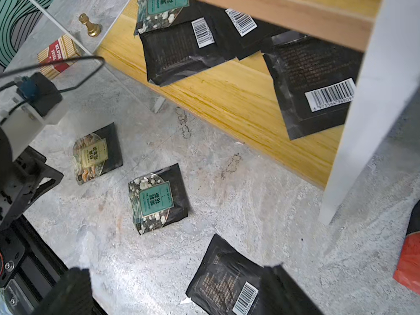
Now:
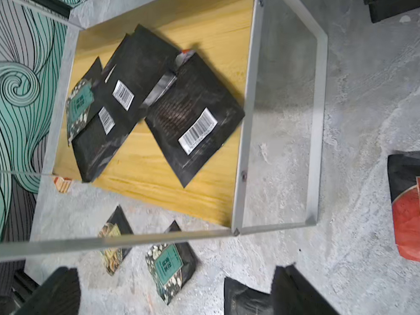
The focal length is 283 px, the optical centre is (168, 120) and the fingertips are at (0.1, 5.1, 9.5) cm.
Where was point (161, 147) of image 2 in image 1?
[278, 91]
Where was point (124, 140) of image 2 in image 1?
[220, 63]
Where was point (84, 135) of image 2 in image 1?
[164, 34]
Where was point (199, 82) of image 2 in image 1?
[351, 52]
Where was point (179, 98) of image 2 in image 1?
[321, 55]
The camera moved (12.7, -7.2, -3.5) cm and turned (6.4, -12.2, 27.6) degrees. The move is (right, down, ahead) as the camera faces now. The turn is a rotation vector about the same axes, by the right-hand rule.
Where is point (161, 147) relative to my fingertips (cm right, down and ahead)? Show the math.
In image 1: (278, 91)
Lens distortion: small
With the camera's turn undone = (278, 91) rotated by (-6.4, 12.2, -27.6) degrees = (328, 53)
Disparity in x = 328 - 161 = 167 px
Pixels from centre = 328 - 168 = 160 px
Depth = (focal length · move right - pixels from centre · move ahead) / disparity = (283 · 12.7 - 160 · (-3.5)) / 167 = (3594.1 - (-560)) / 167 = 4154.1 / 167 = 24.9 cm
Right of the camera ≈ -0.6 cm
Down from the camera ≈ 2.2 cm
Offset = (right, down, depth) - fingertips = (-0.6, 2.2, 24.9) - (0.1, 5.1, 9.5) = (-0.7, -2.9, 15.4) cm
Between the fingers? no
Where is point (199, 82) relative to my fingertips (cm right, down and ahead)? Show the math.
In image 1: (351, 52)
Lens distortion: small
With the camera's turn undone = (351, 52) rotated by (-6.4, 12.2, -27.6) degrees = (383, -25)
Disparity in x = 383 - 199 = 184 px
Pixels from centre = 383 - 168 = 215 px
Depth = (focal length · move right - pixels from centre · move ahead) / disparity = (283 · 12.7 - 215 · (-3.5)) / 184 = (3594.1 - (-752.5)) / 184 = 4346.6 / 184 = 23.6 cm
Right of the camera ≈ 2.6 cm
Down from the camera ≈ -2.9 cm
Offset = (right, down, depth) - fingertips = (2.6, -2.9, 23.6) - (0.1, 5.1, 9.5) = (2.5, -8.0, 14.1) cm
Between the fingers? no
